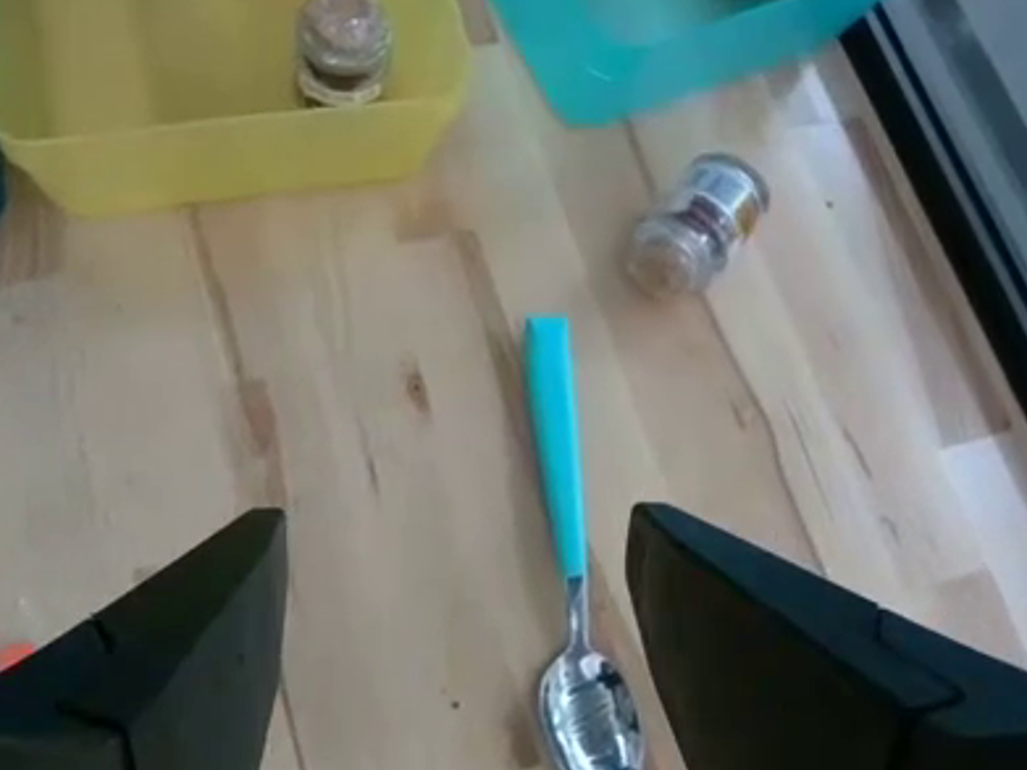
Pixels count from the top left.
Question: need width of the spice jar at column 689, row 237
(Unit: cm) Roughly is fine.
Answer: 4 centimeters

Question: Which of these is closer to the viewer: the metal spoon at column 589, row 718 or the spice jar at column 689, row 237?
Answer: the metal spoon

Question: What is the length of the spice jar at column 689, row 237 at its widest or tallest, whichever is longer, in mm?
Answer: 69 millimeters

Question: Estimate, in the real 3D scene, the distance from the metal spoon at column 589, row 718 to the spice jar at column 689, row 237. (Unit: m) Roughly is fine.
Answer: 0.20 meters

